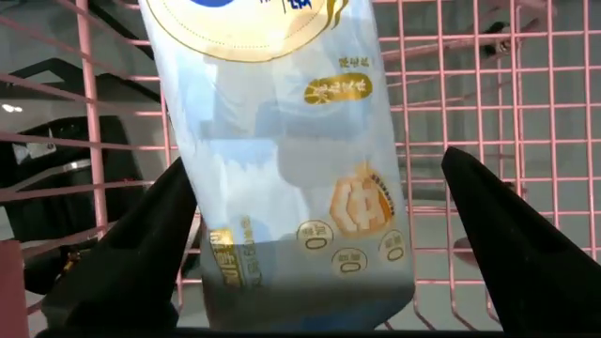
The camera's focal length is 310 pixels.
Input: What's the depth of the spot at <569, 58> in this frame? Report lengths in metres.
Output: Somewhere near 0.718 metres.
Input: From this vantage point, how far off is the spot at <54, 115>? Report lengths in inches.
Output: The depth is 23.7 inches.
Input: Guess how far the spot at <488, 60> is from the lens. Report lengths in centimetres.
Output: 70.9 centimetres.
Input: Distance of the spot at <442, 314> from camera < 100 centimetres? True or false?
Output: True
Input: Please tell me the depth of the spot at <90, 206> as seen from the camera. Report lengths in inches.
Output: Roughly 25.7 inches from the viewpoint.
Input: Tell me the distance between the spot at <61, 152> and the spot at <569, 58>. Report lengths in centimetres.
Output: Somewhere around 116.8 centimetres.
